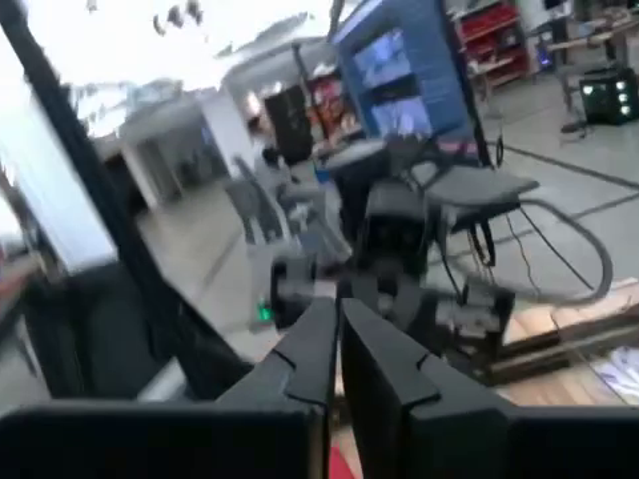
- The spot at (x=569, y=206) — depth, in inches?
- 130 inches from the camera.
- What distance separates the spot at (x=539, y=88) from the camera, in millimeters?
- Roughly 6216 millimeters.
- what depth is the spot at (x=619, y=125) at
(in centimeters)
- Approximately 464 centimeters.
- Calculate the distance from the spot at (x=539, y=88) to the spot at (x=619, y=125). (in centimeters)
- Around 184 centimeters, point to point.
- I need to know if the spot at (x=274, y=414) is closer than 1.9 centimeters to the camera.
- no
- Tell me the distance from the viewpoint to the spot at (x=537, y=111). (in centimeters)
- The spot at (x=537, y=111) sits about 593 centimeters away.
